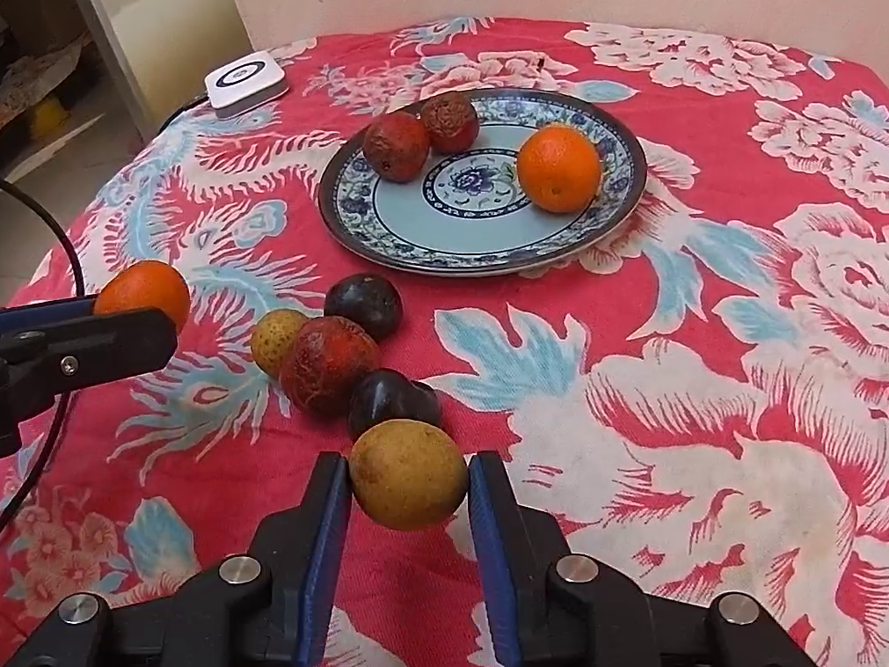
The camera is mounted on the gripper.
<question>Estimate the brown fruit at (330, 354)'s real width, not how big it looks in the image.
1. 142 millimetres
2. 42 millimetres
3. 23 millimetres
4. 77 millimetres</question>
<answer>3</answer>
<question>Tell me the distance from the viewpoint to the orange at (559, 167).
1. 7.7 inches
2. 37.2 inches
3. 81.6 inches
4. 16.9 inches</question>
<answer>1</answer>
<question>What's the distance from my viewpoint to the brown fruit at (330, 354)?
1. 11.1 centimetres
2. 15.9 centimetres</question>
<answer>2</answer>
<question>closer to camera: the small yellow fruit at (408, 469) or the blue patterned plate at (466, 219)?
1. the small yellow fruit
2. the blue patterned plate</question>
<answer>1</answer>
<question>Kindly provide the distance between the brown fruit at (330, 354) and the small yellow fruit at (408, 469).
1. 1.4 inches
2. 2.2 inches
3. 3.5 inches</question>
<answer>2</answer>
